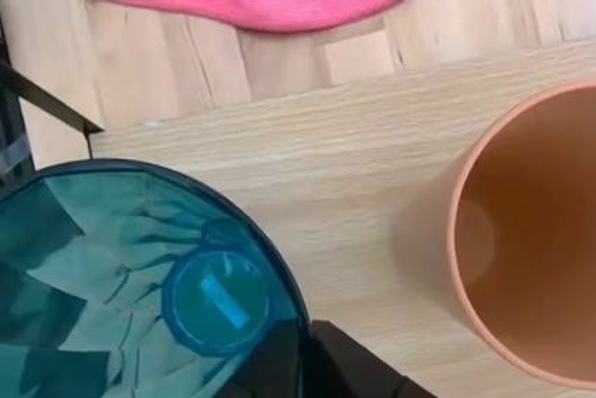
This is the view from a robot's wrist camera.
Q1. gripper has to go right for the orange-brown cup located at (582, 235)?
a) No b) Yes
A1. b

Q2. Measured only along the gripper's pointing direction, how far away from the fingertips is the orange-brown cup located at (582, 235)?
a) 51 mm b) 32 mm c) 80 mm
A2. c

